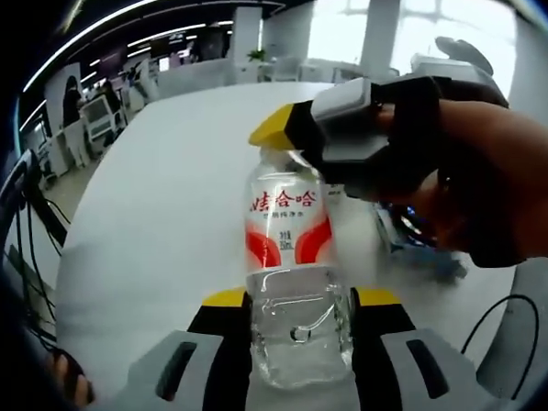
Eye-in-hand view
Q1. From the camera, how far is the blue packet near (413, 233)?
Options: 7.1 cm | 15.6 cm | 3.2 cm
A1. 15.6 cm

Q2. Now find how far the blue packet near (413, 233) is from the surface at (439, 213).
Options: 22.3 cm | 10.5 cm
A2. 10.5 cm

Q3. the depth at the surface at (386, 134)?
Options: 3.1 cm | 7.4 cm | 2.0 cm | 4.8 cm
A3. 7.4 cm

